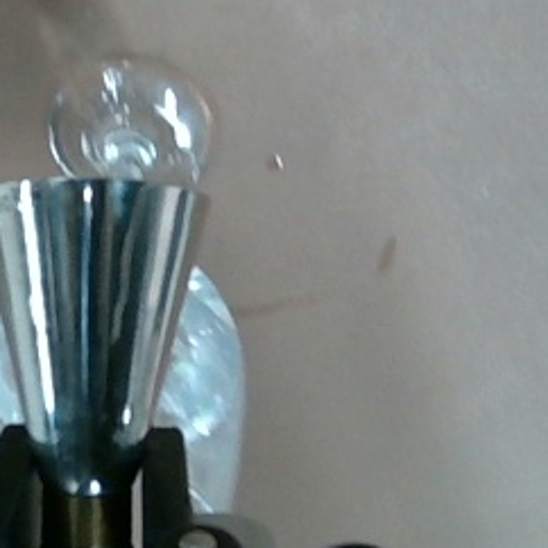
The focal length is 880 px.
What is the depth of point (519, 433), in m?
0.46
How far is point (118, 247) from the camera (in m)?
0.14
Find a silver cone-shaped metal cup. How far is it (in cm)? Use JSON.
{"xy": [89, 257], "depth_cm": 13.6}
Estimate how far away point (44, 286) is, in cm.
13.8
